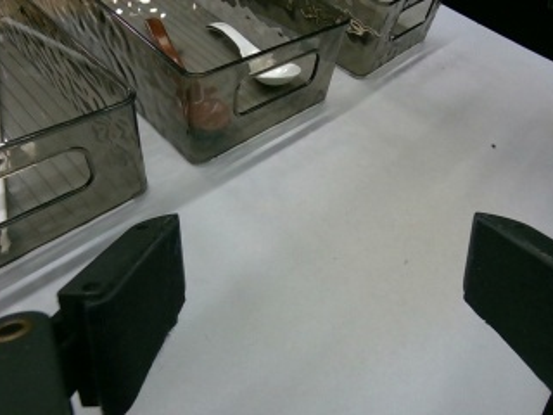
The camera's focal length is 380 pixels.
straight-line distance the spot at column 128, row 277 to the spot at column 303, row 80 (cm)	28.2
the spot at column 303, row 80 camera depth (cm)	32.2
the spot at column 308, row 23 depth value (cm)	32.1
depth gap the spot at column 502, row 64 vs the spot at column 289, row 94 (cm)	15.0
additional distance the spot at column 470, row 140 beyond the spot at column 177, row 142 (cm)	6.6
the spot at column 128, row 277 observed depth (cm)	7.4
